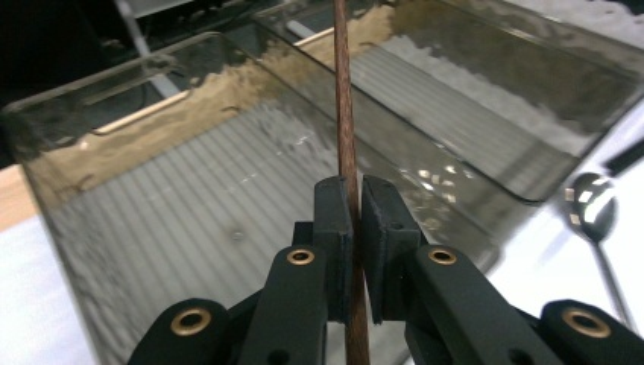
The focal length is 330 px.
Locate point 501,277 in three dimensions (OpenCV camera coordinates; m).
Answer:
(0.119, 0.063, 0.217)

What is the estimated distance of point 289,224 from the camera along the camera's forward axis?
0.24m

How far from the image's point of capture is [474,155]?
11.16 inches

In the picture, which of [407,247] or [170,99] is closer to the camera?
[407,247]

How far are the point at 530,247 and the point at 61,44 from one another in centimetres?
145.1

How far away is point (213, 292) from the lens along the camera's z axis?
211 millimetres

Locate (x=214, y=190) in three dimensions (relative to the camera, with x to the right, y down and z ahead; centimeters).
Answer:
(-8.5, 0.6, 26.0)

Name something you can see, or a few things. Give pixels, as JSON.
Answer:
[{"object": "thin chopstick", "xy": [344, 98]}]

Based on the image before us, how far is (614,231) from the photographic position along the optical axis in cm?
23.8

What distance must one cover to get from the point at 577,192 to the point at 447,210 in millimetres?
145

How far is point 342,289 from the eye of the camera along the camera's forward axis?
0.257 ft

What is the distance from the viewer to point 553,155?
0.28m

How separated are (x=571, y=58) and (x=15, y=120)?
419 millimetres

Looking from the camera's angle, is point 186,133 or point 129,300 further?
point 186,133

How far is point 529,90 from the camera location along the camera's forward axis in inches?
11.99

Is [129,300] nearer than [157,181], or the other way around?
[129,300]

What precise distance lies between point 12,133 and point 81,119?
0.04m

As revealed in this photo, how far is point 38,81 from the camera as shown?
118.0 centimetres
